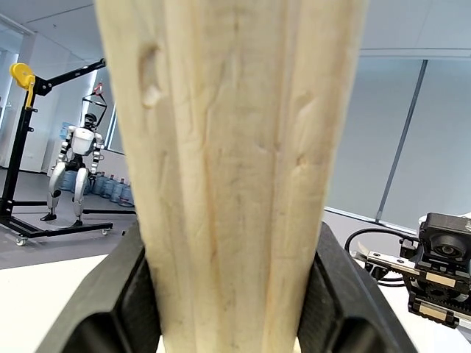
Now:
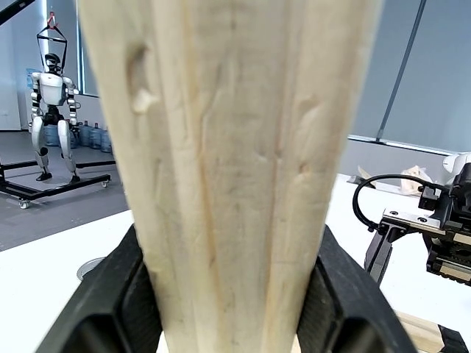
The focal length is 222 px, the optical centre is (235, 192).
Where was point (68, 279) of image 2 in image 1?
hidden
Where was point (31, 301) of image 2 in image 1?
[31, 314]
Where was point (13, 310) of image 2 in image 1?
[13, 320]
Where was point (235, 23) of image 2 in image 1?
moved
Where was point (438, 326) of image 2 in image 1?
out of view
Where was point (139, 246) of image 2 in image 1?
on the gripper
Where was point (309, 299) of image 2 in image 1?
on the gripper
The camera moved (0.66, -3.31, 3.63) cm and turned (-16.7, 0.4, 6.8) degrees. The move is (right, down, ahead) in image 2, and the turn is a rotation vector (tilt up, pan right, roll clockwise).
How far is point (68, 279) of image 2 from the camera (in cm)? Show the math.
Same point in image 1: hidden, so can't triangulate
Estimated depth ≈ 28.6 cm
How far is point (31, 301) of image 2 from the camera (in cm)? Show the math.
Same point in image 1: (31, 314)
Lens distortion: small
With the camera's turn undone = (31, 314) rotated by (16.7, -0.4, -6.8) degrees = (63, 260)
Shift in y = 260 − 301 = -41 px
Pixels from centre = 260 − 192 = 68 px
Depth = (focal length × move down − pixels from centre × move ahead) / shift = (222 × (-3.31) − 68 × 3.63) / (-41) = (-734.82 − 246.84) / (-41) = -981.66 / (-41) = 23.9 cm
